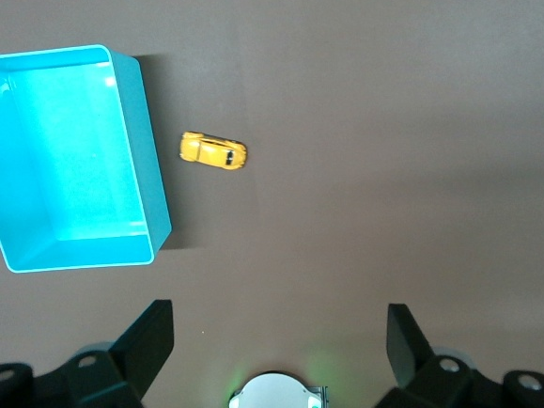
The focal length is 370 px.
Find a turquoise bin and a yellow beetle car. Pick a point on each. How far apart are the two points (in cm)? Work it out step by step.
Turquoise bin: at (85, 205), depth ≈ 64.7 cm
Yellow beetle car: at (203, 149), depth ≈ 58.0 cm
Gap in the image plane ≈ 25.0 cm
Depth gap = 64.7 - 58.0 = 6.7 cm
Distance = √(gap in the image plane² + depth gap²) = √(25.0² + 6.7²) = 25.9 cm
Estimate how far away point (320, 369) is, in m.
0.72
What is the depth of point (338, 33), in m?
0.56
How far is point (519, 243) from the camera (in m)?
0.64
